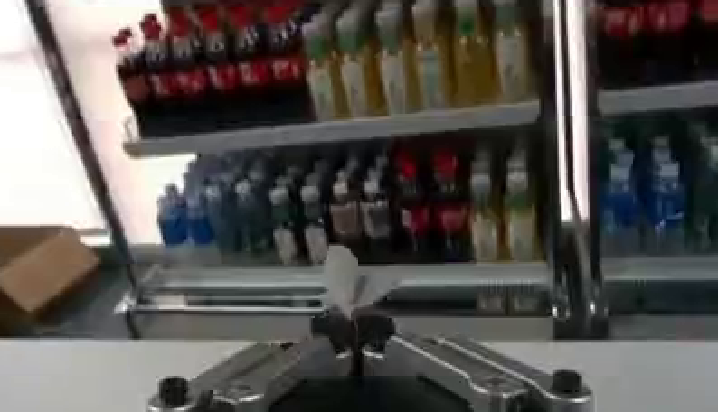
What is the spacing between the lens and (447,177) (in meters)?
1.187

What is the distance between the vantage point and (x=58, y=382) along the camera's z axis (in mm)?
466

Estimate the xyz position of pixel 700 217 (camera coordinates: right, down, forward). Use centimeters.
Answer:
(61.5, 2.1, 109.6)

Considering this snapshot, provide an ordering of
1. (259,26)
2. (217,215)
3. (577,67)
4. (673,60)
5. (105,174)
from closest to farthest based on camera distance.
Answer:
(577,67)
(673,60)
(259,26)
(217,215)
(105,174)

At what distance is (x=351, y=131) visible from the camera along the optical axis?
46.24 inches

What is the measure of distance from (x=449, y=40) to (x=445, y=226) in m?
0.362

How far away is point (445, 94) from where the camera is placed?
112.8cm

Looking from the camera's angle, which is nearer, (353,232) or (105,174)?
(353,232)

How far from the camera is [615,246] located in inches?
44.95

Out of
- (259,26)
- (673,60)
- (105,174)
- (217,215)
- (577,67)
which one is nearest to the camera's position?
(577,67)

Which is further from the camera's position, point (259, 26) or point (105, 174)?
point (105, 174)

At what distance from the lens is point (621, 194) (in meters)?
1.105

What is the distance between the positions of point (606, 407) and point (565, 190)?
73.4cm

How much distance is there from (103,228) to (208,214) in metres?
1.193

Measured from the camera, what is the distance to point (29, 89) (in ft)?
6.937

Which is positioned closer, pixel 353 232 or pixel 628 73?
pixel 628 73

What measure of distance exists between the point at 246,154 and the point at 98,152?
3.060 ft

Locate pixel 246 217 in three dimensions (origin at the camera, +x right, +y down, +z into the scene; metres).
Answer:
(-0.253, 0.026, 1.337)

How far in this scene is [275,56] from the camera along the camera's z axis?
1182 millimetres

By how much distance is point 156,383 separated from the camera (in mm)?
446

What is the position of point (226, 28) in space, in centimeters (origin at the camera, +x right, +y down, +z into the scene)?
(-27.1, -36.4, 121.1)

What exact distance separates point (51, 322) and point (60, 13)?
3.480 ft

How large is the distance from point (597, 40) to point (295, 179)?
2.229ft
